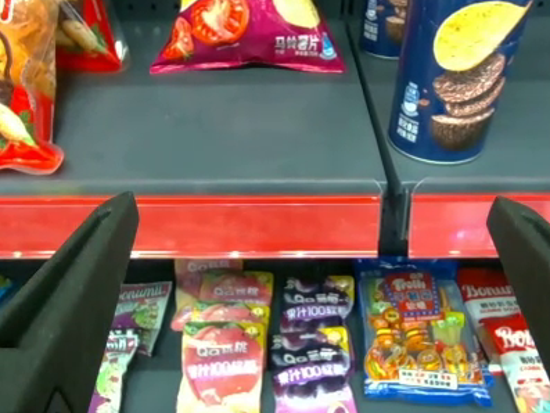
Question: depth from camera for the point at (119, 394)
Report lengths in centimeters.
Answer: Roughly 58.7 cm.

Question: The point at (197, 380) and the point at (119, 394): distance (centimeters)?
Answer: Roughly 10.3 cm.

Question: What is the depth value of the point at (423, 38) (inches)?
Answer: Roughly 10.2 in.

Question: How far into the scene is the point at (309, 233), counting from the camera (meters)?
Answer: Roughly 0.278 m.

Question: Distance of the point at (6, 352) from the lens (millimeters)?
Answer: Roughly 74 mm.

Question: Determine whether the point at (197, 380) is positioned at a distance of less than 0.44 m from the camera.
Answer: No.

